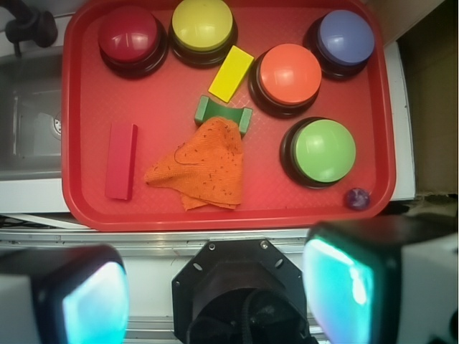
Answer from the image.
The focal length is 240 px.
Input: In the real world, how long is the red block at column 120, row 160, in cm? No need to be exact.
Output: Around 9 centimeters long.
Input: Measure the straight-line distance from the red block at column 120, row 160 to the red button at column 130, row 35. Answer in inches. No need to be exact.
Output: Straight line: 6 inches.
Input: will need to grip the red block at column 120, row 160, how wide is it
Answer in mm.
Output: Something like 31 millimeters.
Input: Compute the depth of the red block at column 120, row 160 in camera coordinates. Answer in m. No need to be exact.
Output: That's 0.28 meters.
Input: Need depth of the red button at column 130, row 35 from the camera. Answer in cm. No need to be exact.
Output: The camera is 26 centimeters from the red button at column 130, row 35.
